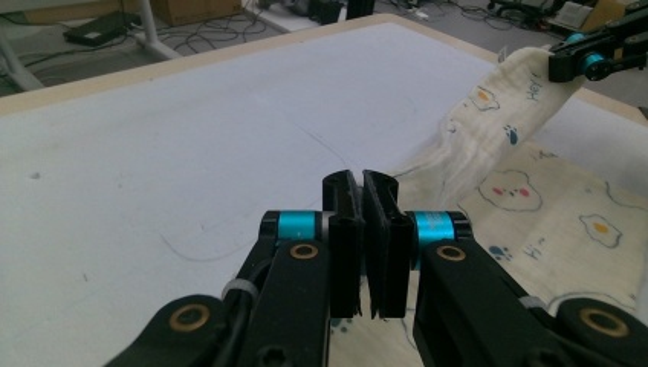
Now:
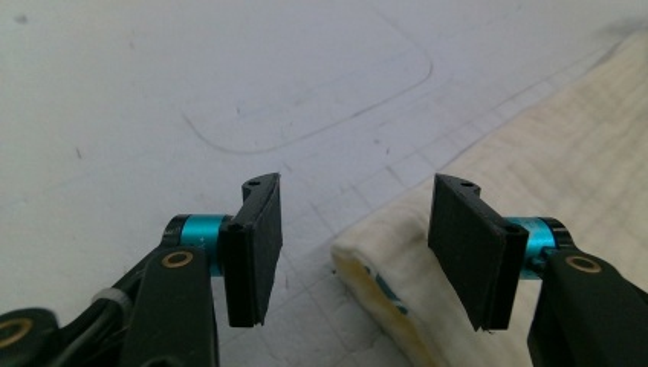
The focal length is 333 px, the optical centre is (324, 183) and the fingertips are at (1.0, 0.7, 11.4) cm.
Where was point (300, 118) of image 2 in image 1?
[248, 227]
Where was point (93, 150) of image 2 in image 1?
[96, 273]
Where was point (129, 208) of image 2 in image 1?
[124, 314]
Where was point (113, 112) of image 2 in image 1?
[109, 241]
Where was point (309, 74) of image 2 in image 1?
[255, 189]
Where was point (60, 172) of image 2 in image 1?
[72, 293]
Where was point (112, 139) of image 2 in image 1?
[109, 263]
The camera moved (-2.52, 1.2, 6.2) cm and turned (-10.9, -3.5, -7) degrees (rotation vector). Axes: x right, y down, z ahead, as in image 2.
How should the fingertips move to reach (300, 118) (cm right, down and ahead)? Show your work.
In image 1: (248, 227)
Lens distortion: small
Without the rotation = (248, 227) rotated by (10.9, 3.5, 7) degrees = (269, 155)
Disparity in y = 155 − 118 = 37 px
Pixels from centre = 155 − 183 = -28 px
Depth = (focal length × move down − pixels from centre × move ahead) / disparity = (333 × 1.2 − (-28) × 6.2) / 37 = (399.6 − (-173.6)) / 37 = 573.2 / 37 = 15.5 cm
Right of the camera = (x − centre x) × depth / focal length = (300 − 324) × 15.5 / 333 = -1.1 cm
Down from the camera = (y − centre y) × depth / focal length = (118 − 183) × 15.5 / 333 = -3.0 cm
From the fingertips = (right, down, depth) − fingertips = (-1.1, -3.0, 15.5) − (1.0, 0.7, 11.4) = (-2.1, -3.7, 4.1) cm
Is that point where the fingertips would close? no
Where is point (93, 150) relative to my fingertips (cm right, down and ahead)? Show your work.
In image 1: (96, 273)
Lens distortion: small
Without the rotation = (96, 273) rotated by (10.9, 3.5, 7) degrees = (125, 180)
Disparity in x = 125 − 93 = 32 px
Pixels from centre = 125 − 324 = -199 px
Depth = (focal length × move right − pixels from centre × move ahead) / disparity = (333 × (-2.52) − (-199) × 6.2) / 32 = (-839.16 − (-1233.8)) / 32 = 394.64 / 32 = 12.3 cm
Right of the camera = (x − centre x) × depth / focal length = (93 − 324) × 12.3 / 333 = -8.5 cm
Down from the camera = (y − centre y) × depth / focal length = (150 − 183) × 12.3 / 333 = -1.2 cm
From the fingertips = (right, down, depth) − fingertips = (-8.5, -1.2, 12.3) − (1.0, 0.7, 11.4) = (-9.5, -1.9, 0.9) cm
Is that point where the fingertips would close? no
